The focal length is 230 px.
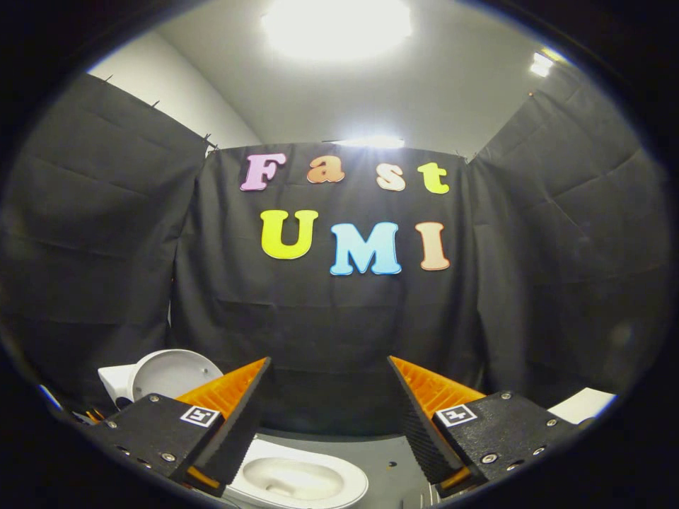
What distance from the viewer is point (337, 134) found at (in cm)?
273.1

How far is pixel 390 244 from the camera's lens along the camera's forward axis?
1.107 m

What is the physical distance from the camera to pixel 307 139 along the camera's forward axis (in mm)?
2870

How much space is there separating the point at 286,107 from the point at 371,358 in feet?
10.060

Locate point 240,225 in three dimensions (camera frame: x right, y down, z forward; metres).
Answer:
(-0.535, -0.188, 1.173)

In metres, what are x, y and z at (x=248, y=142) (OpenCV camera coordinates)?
(-1.182, -1.709, 2.551)

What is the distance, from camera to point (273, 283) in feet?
3.548

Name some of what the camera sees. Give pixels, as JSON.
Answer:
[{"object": "toilet bowl", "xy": [300, 481]}]

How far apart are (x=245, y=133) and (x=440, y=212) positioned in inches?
105.97

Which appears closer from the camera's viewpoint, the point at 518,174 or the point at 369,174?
the point at 518,174

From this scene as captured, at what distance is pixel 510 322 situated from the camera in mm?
694

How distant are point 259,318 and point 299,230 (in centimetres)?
54.3

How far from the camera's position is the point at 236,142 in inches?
89.16

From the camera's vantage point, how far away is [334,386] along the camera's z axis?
0.899m

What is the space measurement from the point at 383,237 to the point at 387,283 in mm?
261

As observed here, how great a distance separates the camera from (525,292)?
0.673 metres

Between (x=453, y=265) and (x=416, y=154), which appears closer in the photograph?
(x=453, y=265)

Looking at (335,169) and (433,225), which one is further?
(335,169)
